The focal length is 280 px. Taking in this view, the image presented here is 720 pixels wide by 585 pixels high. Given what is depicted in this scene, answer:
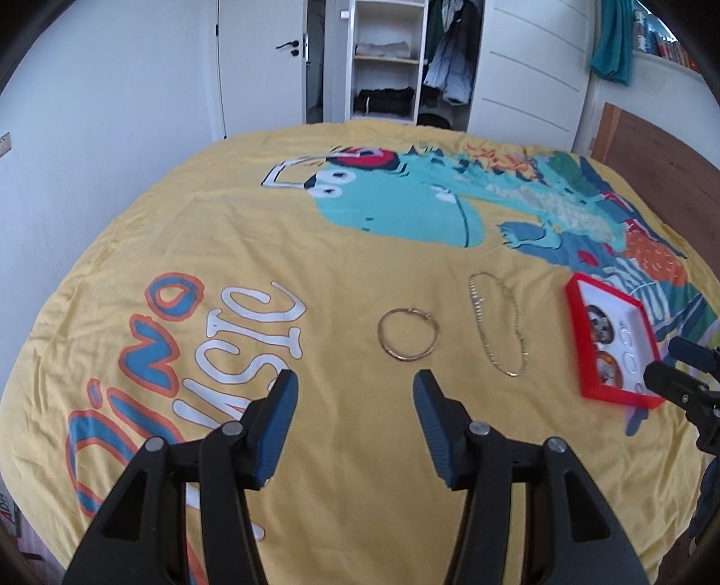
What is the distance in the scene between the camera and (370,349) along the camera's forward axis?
29.7 cm

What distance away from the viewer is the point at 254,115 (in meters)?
1.53

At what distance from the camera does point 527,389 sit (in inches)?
10.30

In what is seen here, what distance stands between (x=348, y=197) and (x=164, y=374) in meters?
0.43

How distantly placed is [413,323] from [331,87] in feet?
5.54

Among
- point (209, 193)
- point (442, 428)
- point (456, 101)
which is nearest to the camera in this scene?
point (442, 428)

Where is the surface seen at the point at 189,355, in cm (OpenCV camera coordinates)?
(-18.4, 5.8, 26.2)

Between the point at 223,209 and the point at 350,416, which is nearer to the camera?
the point at 350,416

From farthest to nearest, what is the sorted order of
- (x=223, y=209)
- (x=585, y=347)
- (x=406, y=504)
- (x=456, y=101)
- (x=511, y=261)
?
(x=456, y=101) > (x=223, y=209) > (x=511, y=261) > (x=585, y=347) > (x=406, y=504)

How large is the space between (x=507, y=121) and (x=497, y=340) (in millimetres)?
1476

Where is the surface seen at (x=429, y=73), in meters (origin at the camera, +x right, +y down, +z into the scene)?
(0.386, -1.205, 1.037)

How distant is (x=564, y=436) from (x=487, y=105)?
1.54 metres

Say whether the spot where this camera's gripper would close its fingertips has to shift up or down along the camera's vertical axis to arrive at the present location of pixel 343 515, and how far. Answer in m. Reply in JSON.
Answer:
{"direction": "down", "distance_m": 0.137}

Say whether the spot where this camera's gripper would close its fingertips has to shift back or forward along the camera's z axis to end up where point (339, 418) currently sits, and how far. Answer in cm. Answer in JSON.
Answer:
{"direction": "forward", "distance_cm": 10.9}

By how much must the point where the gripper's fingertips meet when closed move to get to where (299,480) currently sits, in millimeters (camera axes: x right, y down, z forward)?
(-48, 114, 64)

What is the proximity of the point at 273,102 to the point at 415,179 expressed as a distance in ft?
4.85

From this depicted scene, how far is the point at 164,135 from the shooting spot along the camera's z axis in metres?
1.22

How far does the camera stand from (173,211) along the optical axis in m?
0.48

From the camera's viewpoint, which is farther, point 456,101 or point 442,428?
point 456,101

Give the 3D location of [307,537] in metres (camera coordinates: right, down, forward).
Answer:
(-0.039, 0.186, 0.159)

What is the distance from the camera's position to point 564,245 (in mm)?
450

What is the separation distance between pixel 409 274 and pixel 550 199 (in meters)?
0.58

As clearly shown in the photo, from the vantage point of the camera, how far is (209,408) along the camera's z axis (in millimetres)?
224

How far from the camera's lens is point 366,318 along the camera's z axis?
324 millimetres

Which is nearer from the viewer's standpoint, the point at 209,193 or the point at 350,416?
the point at 350,416

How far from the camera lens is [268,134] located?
0.88 m

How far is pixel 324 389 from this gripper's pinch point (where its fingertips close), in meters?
0.14
